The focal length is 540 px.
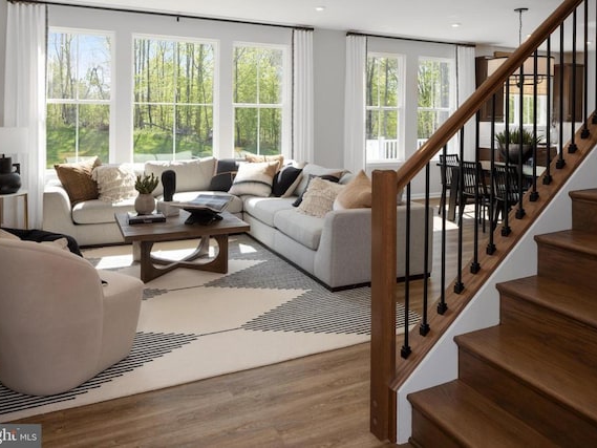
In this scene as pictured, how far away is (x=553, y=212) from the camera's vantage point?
95.9 inches

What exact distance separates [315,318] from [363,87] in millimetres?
5578

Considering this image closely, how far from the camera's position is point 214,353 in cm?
309

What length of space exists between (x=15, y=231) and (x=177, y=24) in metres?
5.04

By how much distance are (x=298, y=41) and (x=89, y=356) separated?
6.15 metres

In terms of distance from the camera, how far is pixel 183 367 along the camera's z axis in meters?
2.91

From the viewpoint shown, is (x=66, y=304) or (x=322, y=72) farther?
(x=322, y=72)

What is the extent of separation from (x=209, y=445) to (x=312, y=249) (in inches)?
97.0

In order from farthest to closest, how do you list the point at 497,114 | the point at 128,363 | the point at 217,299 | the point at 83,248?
the point at 497,114
the point at 83,248
the point at 217,299
the point at 128,363

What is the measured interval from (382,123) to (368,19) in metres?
2.04

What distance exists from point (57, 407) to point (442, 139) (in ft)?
6.84

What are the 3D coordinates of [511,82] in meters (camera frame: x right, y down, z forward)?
(3.03, -2.02, 7.64)

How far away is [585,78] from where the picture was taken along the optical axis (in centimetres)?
259

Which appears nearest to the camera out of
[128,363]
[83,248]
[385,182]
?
[385,182]

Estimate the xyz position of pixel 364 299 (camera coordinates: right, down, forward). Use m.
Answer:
(0.50, 0.57, 4.06)

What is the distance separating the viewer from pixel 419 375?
2149mm

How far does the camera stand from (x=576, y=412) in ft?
5.52

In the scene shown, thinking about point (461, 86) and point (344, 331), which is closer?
point (344, 331)

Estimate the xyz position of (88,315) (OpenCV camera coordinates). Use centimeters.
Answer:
(-99, 43, 256)

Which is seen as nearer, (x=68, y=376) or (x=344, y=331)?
(x=68, y=376)

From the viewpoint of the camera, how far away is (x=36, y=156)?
21.0 ft

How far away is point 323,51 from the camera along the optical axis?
319 inches

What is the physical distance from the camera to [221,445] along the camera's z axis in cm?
218
